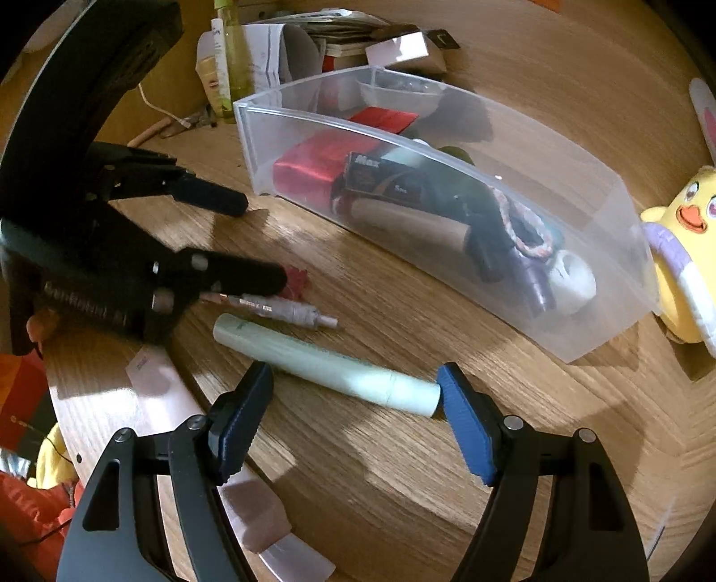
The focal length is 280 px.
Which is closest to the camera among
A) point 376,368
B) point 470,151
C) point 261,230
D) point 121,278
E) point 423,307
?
point 121,278

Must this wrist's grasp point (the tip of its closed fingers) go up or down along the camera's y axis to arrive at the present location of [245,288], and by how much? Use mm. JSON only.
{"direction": "up", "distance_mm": 40}

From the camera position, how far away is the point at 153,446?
60 millimetres

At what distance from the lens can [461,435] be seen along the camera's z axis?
84mm

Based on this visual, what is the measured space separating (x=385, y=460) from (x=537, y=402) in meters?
0.086

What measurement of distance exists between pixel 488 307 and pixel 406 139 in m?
0.098

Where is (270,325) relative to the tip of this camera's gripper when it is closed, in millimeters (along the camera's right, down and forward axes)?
(-44, -22, 8)

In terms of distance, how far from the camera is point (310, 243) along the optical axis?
168 millimetres

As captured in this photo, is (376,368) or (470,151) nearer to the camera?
(376,368)

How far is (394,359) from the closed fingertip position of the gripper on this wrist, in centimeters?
2.0

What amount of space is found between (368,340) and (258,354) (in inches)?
2.09

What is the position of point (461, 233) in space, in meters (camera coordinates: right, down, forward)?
(0.050, -0.030, 0.118)

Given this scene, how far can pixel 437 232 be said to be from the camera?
0.419 feet

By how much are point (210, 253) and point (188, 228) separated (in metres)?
0.104

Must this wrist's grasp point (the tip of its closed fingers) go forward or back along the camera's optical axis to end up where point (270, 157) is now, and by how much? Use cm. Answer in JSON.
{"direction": "forward", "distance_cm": 2.9}

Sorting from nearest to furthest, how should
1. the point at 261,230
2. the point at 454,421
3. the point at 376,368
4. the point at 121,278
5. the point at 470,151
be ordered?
the point at 121,278, the point at 454,421, the point at 376,368, the point at 261,230, the point at 470,151

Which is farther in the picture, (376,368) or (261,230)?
(261,230)

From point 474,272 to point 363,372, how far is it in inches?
2.92

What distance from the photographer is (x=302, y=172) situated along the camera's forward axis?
153mm

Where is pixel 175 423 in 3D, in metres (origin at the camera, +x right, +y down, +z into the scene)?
(-0.082, 0.058, 0.099)

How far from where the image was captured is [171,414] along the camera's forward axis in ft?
0.331

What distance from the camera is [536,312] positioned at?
0.389ft

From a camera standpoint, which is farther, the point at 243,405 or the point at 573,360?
the point at 573,360

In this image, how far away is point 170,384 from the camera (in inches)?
4.28

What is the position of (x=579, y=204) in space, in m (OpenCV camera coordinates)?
(0.202, -0.083, 0.174)

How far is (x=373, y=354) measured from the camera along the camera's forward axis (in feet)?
0.427

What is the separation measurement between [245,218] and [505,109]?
227 millimetres
